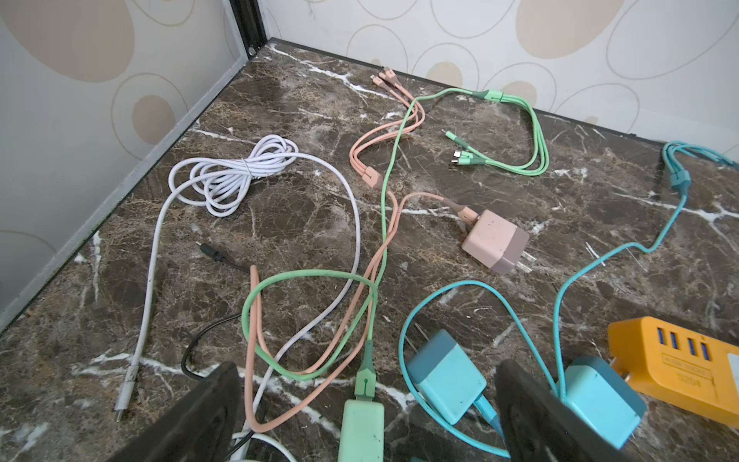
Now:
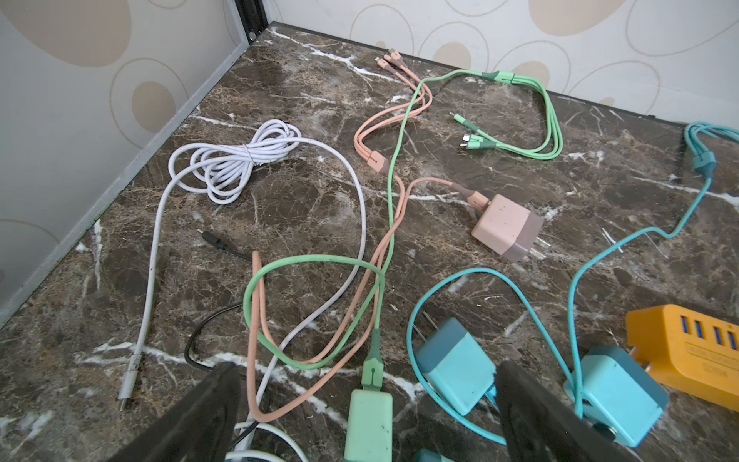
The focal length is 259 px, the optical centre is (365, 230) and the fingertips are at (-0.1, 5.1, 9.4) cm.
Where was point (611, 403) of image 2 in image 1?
[592, 412]
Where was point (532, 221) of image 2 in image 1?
[519, 236]
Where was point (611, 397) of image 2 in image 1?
[593, 407]
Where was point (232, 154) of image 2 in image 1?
[230, 168]
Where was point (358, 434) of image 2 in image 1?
[351, 443]
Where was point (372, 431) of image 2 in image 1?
[364, 440]
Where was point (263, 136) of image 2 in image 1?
[261, 150]
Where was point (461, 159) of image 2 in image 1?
[452, 175]
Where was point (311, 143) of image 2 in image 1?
[308, 158]
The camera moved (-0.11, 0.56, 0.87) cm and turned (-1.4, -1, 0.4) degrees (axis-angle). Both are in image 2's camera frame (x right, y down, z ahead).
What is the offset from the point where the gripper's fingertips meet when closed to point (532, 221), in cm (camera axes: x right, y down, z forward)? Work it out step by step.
Match in image 1: (519, 236)
Lens distortion: small
With the camera's turn undone = (519, 236) rotated by (1.4, 1, -0.4) degrees = (525, 229)
Shift in y = 229 - 221 = 8 px, too small to triangulate
Estimated depth ~ 22.7 cm
Right of the camera = (x - centre x) * depth / focal length = (532 - 365) * 22.7 / 259 = 14.6 cm
Down from the camera = (y - centre y) * depth / focal length = (221 - 230) * 22.7 / 259 = -0.8 cm
Offset = (right, down, depth) - fingertips = (14.6, -0.8, 22.7) - (-0.1, 5.1, 9.4) = (14.7, -5.9, 13.3) cm
Would the fingertips close on that exact spot? no
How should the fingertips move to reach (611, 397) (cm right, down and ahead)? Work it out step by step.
Match in image 1: (593, 407)
Lens distortion: small, but non-square pixels can throw off triangulation
Estimated depth ~ 17.6 cm
Right of the camera ~ 16.8 cm
Down from the camera ~ 10.6 cm
Offset = (right, down, depth) - fingertips = (16.8, 10.6, 17.6) - (-0.1, 5.1, 9.4) = (16.9, 5.5, 8.2) cm
Would the fingertips close on that exact spot? no
